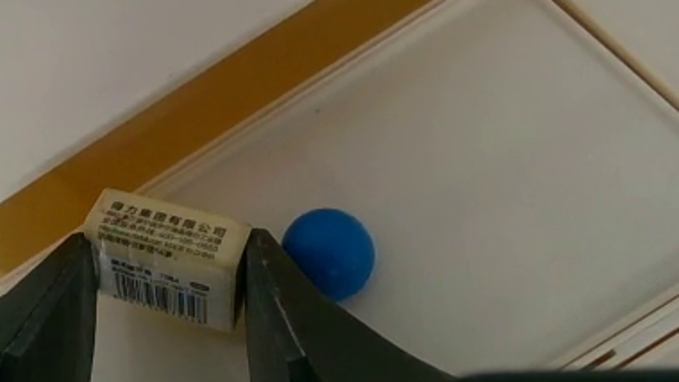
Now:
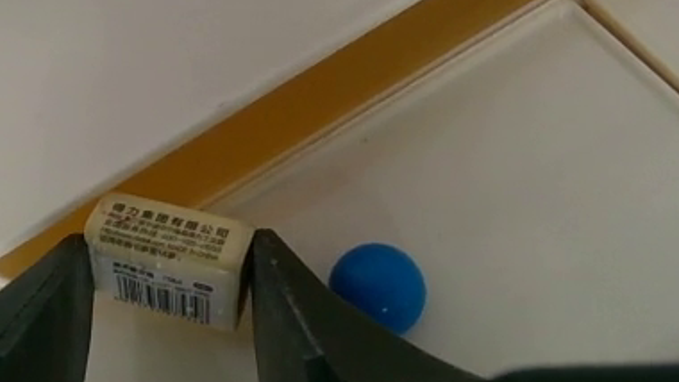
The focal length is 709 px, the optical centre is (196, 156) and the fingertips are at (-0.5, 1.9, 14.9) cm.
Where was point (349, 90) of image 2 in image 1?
[300, 61]
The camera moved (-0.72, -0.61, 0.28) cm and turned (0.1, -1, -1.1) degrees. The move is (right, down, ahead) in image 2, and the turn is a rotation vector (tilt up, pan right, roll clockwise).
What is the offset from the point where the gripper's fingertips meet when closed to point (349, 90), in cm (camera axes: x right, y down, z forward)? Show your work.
Match in image 1: (300, 61)
Lens distortion: small
Corrected for the turn = (300, 61) rotated by (-0.1, 1, 1.1) degrees = (314, 64)
Shift in x = 314 - 349 = -35 px
Pixels from centre = 314 - 196 = 118 px
Depth = (focal length * move right - pixels from centre * move ahead) / shift = (709 * (-0.72) - 118 * 0.28) / (-35) = (-510.48 - 33.04) / (-35) = -543.52 / (-35) = 15.5 cm
Right of the camera = (x - centre x) * depth / focal length = (349 - 196) * 15.5 / 709 = 3.3 cm
Down from the camera = (y - centre y) * depth / focal length = (90 - 156) * 15.5 / 709 = -1.4 cm
From the fingertips = (right, down, depth) - fingertips = (3.3, -1.4, 15.5) - (-0.5, 1.9, 14.9) = (3.8, -3.3, 0.6) cm
Would closing now pinch that exact spot? no
